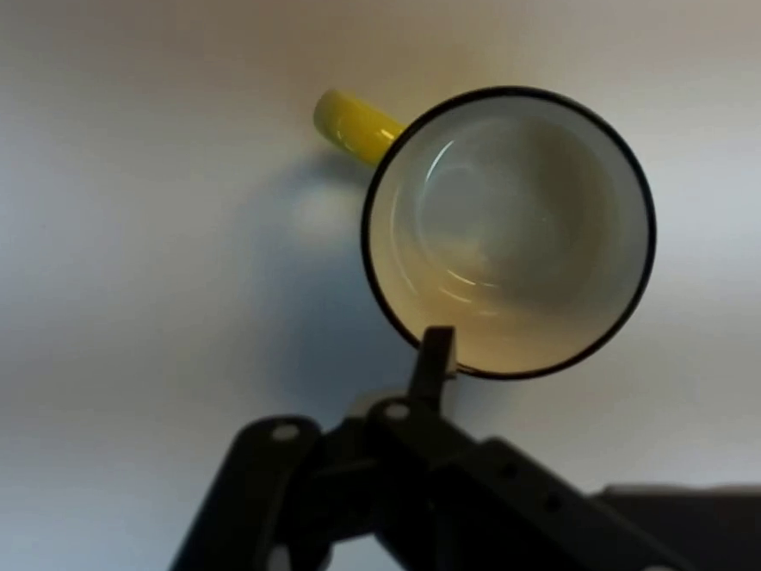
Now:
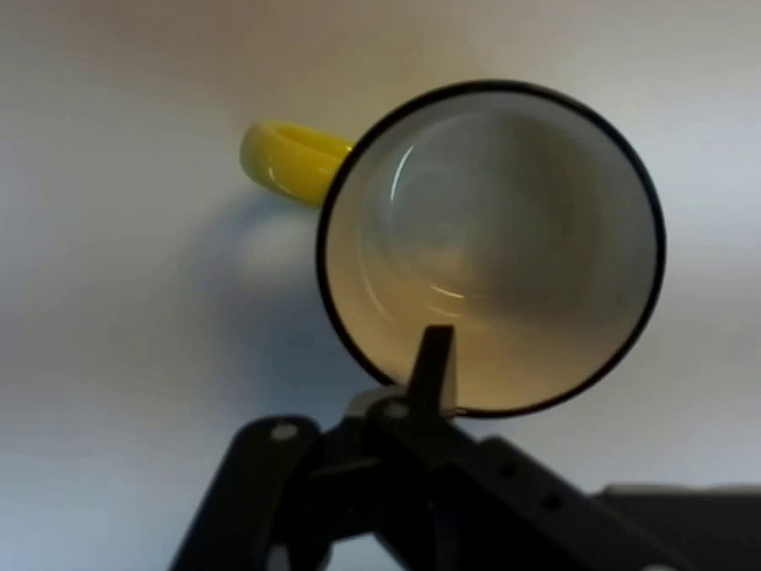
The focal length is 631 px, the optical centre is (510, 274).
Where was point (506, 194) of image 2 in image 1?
[523, 195]
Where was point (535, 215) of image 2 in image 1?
[547, 217]
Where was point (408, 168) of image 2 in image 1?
[438, 162]
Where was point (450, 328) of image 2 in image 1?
on the gripper
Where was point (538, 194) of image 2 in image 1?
[552, 197]
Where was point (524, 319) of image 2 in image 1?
[528, 309]
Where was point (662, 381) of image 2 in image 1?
[649, 384]
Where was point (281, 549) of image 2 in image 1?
on the gripper
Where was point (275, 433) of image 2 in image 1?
on the gripper
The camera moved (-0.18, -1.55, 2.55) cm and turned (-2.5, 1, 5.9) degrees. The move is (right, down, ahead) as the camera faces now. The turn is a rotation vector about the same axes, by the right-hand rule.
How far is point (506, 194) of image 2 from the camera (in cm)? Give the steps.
In image 1: (523, 195)
Lens distortion: small
With the camera's turn undone = (523, 195) rotated by (2.5, -1, -5.9) degrees = (502, 167)
Parallax in y = 167 - 194 = -27 px
Pixels from centre = 167 - 274 = -107 px
Depth = (focal length * move down - pixels from centre * move ahead) / parallax = (631 * (-1.55) - (-107) * 2.55) / (-27) = (-978.05 - (-272.85)) / (-27) = -705.2 / (-27) = 26.1 cm
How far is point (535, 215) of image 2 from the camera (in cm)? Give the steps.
In image 1: (547, 217)
Lens distortion: small
With the camera's turn undone = (547, 217) rotated by (2.5, -1, -5.9) degrees = (529, 186)
Parallax in y = 186 - 215 = -29 px
Pixels from centre = 186 - 274 = -88 px
Depth = (focal length * move down - pixels from centre * move ahead) / parallax = (631 * (-1.55) - (-88) * 2.55) / (-29) = (-978.05 - (-224.4)) / (-29) = -753.65 / (-29) = 26.0 cm
